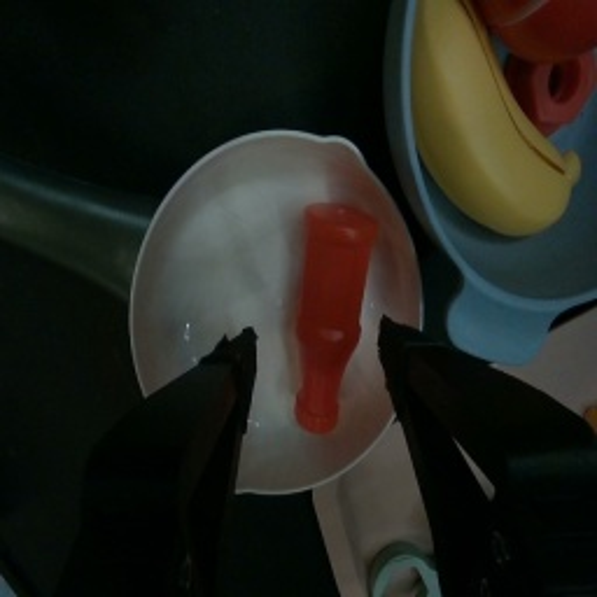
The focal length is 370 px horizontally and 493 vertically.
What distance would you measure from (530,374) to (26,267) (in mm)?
255

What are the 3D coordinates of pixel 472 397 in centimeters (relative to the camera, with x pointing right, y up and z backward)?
(4.1, -1.7, -8.5)

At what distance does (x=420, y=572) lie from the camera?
0.708ft

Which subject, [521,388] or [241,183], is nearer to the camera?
[521,388]

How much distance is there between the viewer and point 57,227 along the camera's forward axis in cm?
16.0

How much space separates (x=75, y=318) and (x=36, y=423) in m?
0.051

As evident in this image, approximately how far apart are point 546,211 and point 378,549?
165mm

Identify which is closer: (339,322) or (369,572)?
(339,322)

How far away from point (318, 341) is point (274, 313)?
28 mm

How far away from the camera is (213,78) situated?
0.512 feet

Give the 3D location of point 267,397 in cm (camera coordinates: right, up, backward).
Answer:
(-1.5, -3.6, -18.0)

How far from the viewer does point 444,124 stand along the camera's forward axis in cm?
13.2

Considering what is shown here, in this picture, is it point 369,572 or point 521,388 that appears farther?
point 369,572

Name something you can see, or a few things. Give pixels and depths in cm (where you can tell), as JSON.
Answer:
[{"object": "red ketchup bottle", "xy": [325, 315], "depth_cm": 15.0}, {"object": "small round pan", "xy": [243, 281], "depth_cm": 16.7}, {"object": "yellow banana", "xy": [493, 141], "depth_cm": 13.4}, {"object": "blue dish", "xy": [479, 257]}]

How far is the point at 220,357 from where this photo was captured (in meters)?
0.115

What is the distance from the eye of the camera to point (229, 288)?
16.7 centimetres

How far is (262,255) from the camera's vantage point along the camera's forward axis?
6.47 inches

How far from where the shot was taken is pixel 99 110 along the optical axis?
157mm
